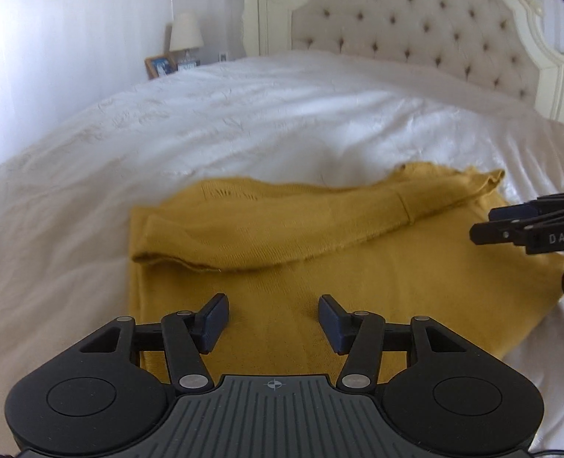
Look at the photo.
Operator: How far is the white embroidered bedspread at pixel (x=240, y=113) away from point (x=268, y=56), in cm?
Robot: My estimate is 75.3 centimeters.
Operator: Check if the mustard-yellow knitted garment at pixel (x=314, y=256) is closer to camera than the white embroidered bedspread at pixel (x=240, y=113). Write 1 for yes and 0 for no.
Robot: 1
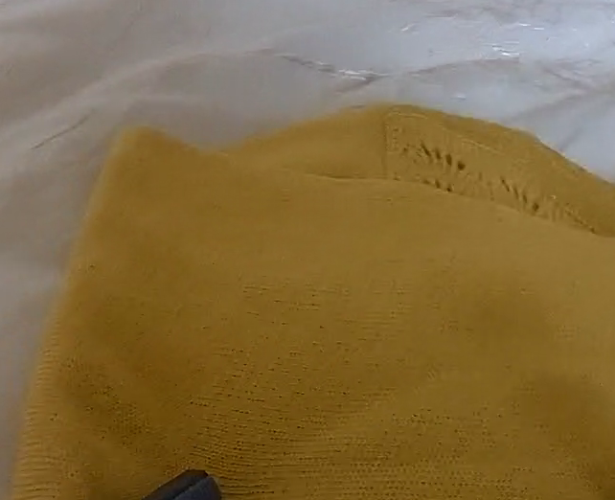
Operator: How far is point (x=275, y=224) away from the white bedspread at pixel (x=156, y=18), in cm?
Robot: My estimate is 14.6 centimeters.
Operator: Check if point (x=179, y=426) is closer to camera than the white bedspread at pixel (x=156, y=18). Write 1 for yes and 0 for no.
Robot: 1
